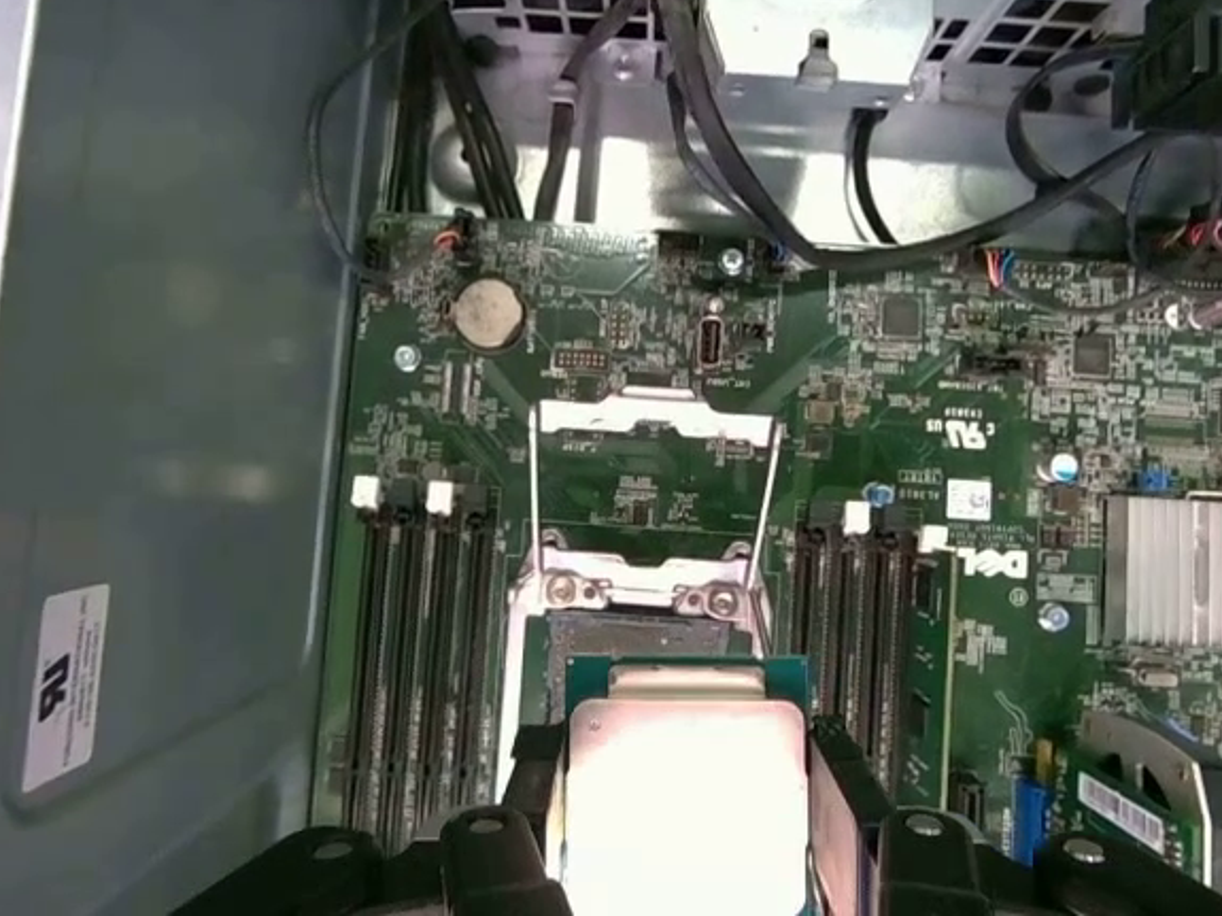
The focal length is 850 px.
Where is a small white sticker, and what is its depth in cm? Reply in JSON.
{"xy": [62, 715], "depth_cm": 13.4}
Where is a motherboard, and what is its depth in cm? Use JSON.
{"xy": [1021, 521], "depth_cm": 24.8}
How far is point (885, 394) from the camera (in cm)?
25.1
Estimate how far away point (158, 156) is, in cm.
14.3
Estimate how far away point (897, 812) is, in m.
0.111
